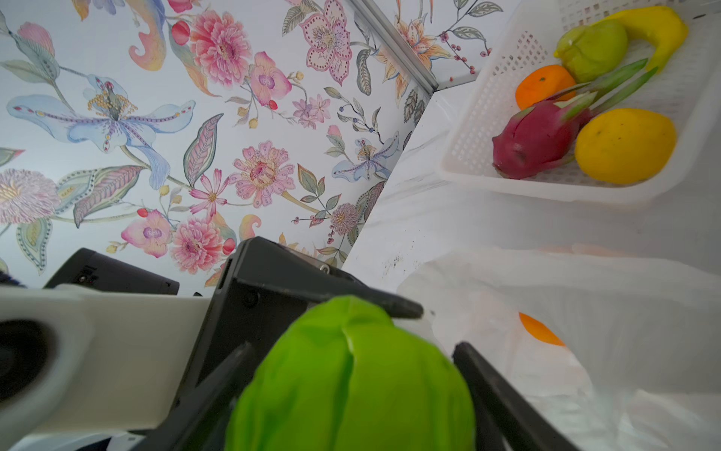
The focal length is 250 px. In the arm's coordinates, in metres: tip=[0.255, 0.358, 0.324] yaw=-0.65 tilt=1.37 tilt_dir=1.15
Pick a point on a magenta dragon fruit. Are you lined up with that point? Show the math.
Magenta dragon fruit: pixel (534, 141)
Going straight down, the gripper lands at: (589, 436)
Offset right in the picture ≈ 0.117 m (as if seen from straight overhead; perspective puts the point's pixel left of the landing spot)
Offset up in the picture ≈ 0.265 m
Picture right, in the arm's axes = (cos(yaw), sin(yaw)) = (cos(-0.65), sin(-0.65)) = (0.796, -0.605)
Picture up, in the arm's axes = (-sin(yaw), cos(yaw)) = (0.605, 0.796)
Move = offset right · picture right + offset up · picture up = 0.117 · (0.796, -0.605) + 0.265 · (0.605, 0.796) = (0.253, 0.140) m
Goal = tip + move = (0.255, 0.358) + (0.253, 0.140) = (0.508, 0.498) m
Length of the move = √(0.253² + 0.140²) = 0.289 m
Lined up (within 0.02 m)? 0.289 ≥ 0.02, so no
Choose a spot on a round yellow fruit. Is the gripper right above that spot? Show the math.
Round yellow fruit: pixel (627, 141)
Going straight down, the gripper lands at: (589, 436)
Offset right in the picture ≈ 0.171 m
Offset up in the picture ≈ 0.197 m
Picture right, in the arm's axes = (cos(yaw), sin(yaw)) = (cos(-0.65), sin(-0.65)) = (0.796, -0.605)
Picture up, in the arm's axes = (-sin(yaw), cos(yaw)) = (0.605, 0.796)
Move = offset right · picture right + offset up · picture up = 0.171 · (0.796, -0.605) + 0.197 · (0.605, 0.796) = (0.255, 0.053) m
Goal = tip + move = (0.255, 0.358) + (0.255, 0.053) = (0.510, 0.411) m
Length of the move = √(0.255² + 0.053²) = 0.260 m
Lined up (within 0.02 m)? 0.260 ≥ 0.02, so no
